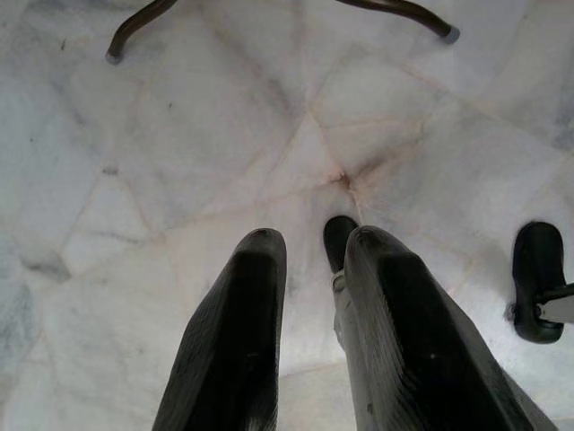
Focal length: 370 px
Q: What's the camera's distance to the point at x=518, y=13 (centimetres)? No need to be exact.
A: 62 centimetres
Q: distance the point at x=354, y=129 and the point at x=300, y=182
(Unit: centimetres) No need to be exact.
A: 14 centimetres
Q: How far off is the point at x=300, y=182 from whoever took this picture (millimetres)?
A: 676 millimetres
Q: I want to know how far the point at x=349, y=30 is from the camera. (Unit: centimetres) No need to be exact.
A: 67 centimetres
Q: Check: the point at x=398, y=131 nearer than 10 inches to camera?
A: no
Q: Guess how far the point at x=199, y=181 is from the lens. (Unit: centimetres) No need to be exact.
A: 71 centimetres
